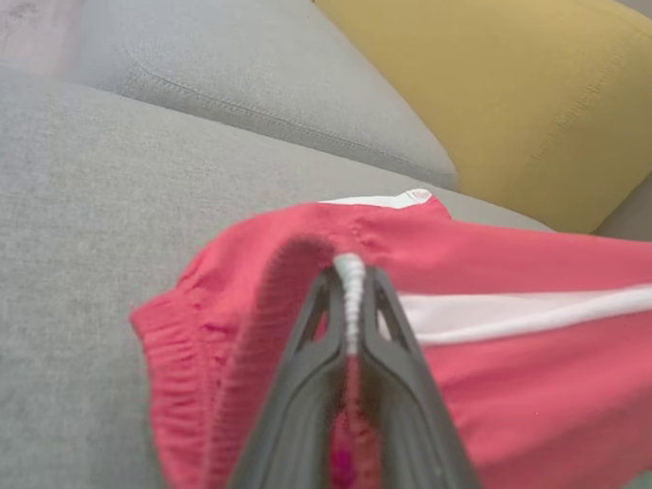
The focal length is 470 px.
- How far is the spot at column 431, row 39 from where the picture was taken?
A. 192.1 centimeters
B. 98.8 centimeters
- B
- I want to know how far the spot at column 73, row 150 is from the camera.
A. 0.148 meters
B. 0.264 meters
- B
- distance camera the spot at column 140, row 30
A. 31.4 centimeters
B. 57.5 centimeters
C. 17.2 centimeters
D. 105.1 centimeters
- B
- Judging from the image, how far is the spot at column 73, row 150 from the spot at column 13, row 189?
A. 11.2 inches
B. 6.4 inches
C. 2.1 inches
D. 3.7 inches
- C
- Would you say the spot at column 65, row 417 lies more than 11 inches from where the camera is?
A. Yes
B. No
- B
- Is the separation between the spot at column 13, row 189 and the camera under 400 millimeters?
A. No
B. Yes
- B
